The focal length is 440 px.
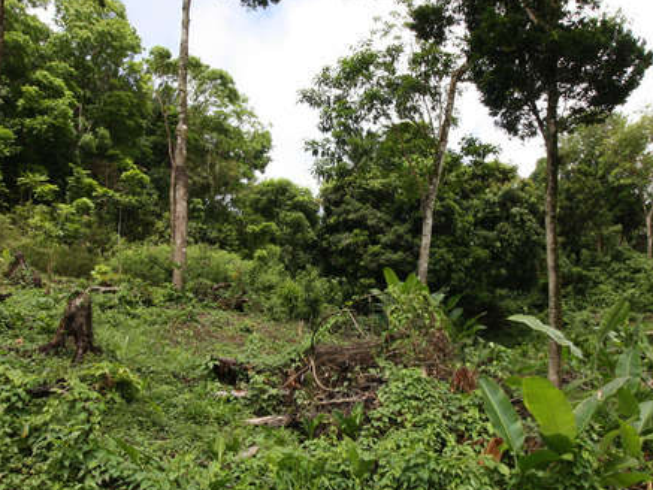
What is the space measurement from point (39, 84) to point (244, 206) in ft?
27.3

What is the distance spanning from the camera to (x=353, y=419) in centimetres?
357

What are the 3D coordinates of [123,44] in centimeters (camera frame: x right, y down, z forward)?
(-861, -831, 2047)

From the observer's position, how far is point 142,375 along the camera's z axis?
461 cm

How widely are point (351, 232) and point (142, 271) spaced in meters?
5.55

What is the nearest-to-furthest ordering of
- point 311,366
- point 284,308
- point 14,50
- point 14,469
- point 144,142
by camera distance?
point 14,469
point 311,366
point 284,308
point 14,50
point 144,142

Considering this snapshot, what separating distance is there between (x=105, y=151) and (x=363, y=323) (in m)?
15.3

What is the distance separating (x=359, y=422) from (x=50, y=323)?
402cm

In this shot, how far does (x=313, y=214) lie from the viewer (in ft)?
54.1

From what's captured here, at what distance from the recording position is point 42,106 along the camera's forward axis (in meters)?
16.5

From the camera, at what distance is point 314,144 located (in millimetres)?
14412

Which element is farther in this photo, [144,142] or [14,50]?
[144,142]

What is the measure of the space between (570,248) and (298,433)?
599 inches

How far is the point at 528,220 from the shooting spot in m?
12.9

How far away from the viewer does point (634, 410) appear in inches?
110

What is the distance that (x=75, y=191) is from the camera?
16.0 metres

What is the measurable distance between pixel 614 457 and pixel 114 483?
3104 mm

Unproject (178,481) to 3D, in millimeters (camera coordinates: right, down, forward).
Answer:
(-860, 1401, 2426)

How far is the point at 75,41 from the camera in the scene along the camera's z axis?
1995 cm

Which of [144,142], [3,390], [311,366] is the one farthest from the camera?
[144,142]

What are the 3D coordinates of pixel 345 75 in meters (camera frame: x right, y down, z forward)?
(0.60, -4.61, 13.06)

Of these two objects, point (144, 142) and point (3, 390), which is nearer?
point (3, 390)

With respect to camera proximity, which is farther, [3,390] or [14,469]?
[3,390]
